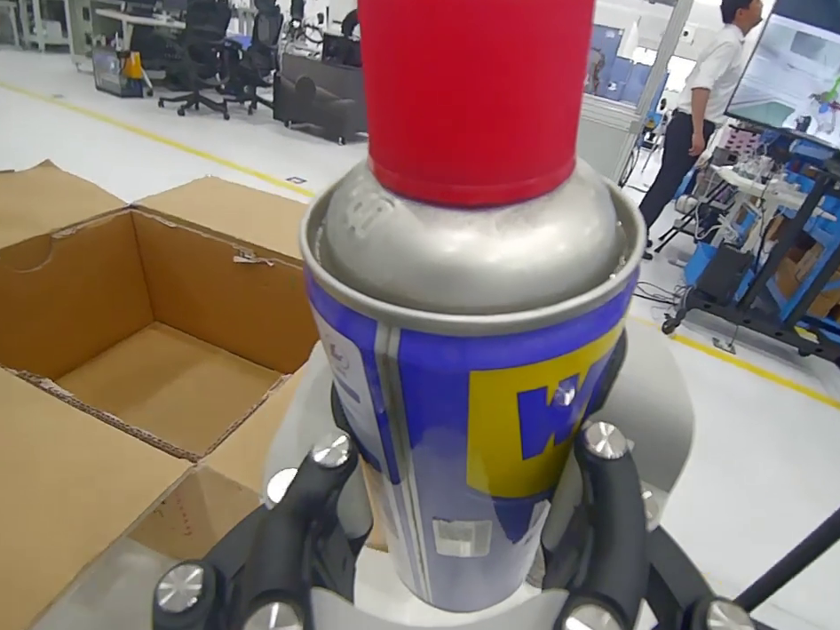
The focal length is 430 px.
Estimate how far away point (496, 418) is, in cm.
7.8
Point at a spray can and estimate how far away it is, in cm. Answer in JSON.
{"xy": [466, 309], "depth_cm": 6.7}
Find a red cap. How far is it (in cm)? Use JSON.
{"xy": [475, 69], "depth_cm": 5.5}
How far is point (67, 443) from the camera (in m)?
0.23
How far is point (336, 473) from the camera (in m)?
0.09
